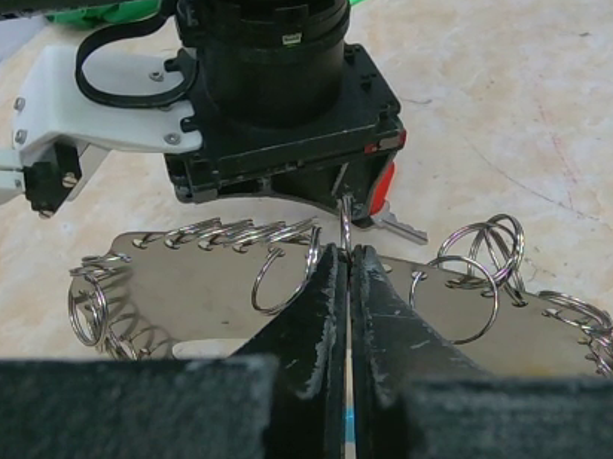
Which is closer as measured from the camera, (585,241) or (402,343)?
(402,343)

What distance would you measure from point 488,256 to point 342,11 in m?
0.146

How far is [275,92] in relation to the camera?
0.216 metres

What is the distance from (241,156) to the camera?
0.224 meters

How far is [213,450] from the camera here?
0.033m

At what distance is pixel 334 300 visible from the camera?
0.352ft

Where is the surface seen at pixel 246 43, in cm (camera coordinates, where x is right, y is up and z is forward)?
(-2.1, 6.4, 19.9)

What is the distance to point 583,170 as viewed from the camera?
0.303 m

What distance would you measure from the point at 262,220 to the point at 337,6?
0.181 meters

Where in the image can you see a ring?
[517, 251]

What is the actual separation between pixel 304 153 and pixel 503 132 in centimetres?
16.4

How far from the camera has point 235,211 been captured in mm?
372

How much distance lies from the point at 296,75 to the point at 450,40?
9.90 inches

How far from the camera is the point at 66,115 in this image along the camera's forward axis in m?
0.214

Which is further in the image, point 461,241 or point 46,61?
point 461,241

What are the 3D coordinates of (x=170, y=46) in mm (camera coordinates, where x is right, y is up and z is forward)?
(-132, 178, 564)

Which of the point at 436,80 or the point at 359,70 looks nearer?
the point at 359,70

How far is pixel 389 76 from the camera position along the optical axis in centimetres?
41.7
